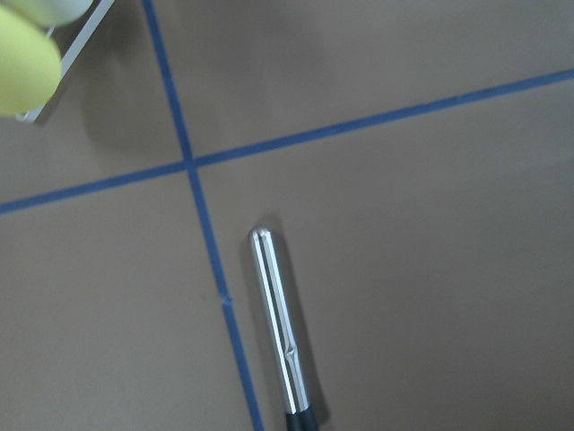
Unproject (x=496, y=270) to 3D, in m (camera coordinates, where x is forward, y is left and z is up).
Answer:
(0.406, -0.204, -0.051)

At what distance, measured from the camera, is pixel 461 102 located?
0.402 m

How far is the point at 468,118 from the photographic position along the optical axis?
1.320ft

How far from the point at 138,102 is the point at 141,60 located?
0.132 ft

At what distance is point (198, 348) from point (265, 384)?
74mm

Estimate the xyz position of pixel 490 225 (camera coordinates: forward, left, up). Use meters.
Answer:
(0.405, -0.197, -0.008)

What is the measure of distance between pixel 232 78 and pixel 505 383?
1.308 ft

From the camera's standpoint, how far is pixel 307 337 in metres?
0.406

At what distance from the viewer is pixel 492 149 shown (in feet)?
1.324

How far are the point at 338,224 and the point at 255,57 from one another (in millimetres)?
178

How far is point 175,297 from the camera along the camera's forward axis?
40.4cm

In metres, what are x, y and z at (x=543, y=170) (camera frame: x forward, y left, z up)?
(0.404, -0.249, 0.046)

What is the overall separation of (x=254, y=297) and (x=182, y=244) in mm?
86

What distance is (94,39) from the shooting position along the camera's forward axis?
0.397m

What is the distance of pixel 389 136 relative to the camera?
402 millimetres

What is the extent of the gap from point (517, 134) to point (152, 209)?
359 mm

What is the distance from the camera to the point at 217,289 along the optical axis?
1.326 ft

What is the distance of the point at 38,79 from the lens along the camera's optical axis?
31.6cm
